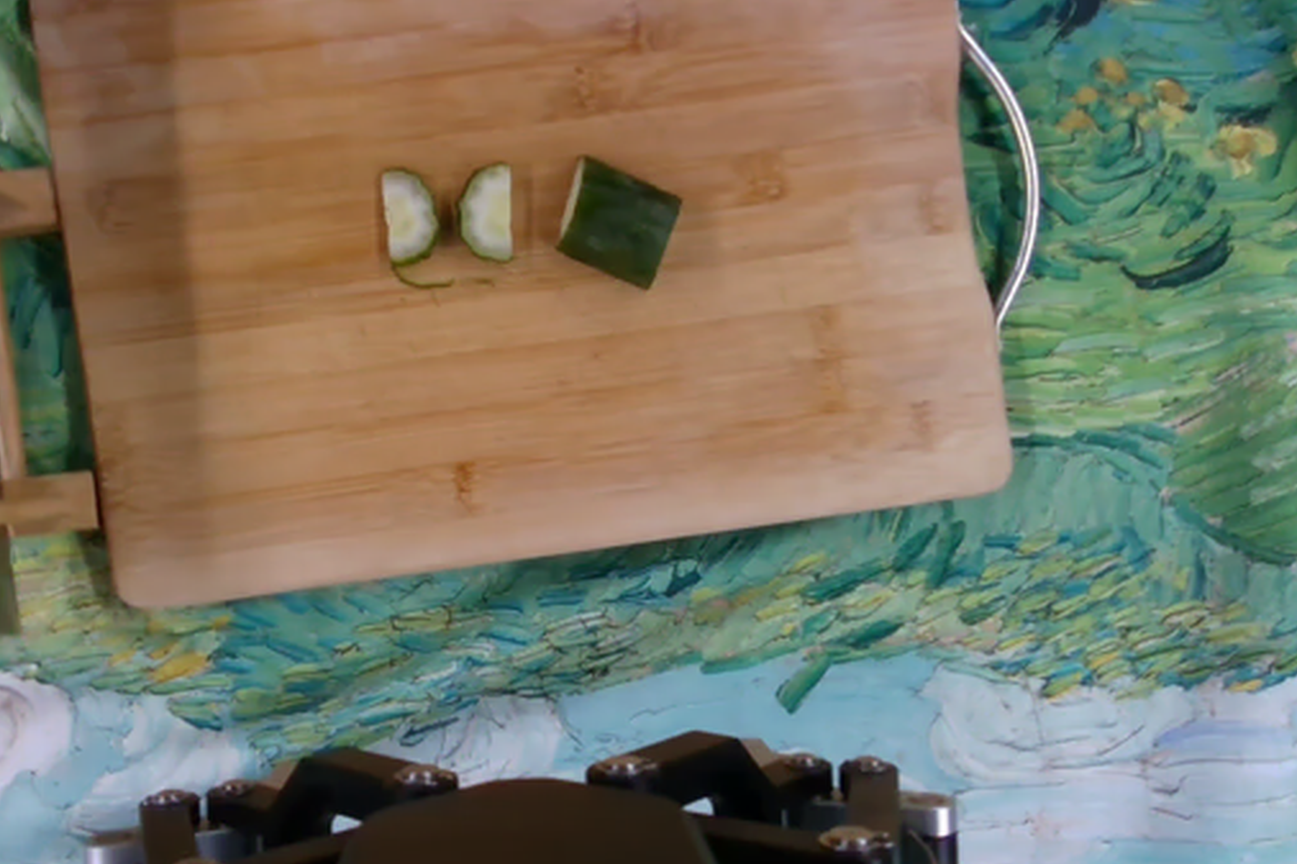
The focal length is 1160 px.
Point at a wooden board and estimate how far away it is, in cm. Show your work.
Position in the image: (360, 429)
Edge pixels: (76, 292), (961, 181)
Apparent size = √((961 − 76)² + (292 − 181)²) = 892 px
Physical size ≈ 33.0 cm
Depth = focal length × physical size / apparent size = 1160 × 33.0 / 892 = 42.9 cm
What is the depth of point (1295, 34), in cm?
43.8
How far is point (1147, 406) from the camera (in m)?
0.451
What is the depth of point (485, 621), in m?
0.445
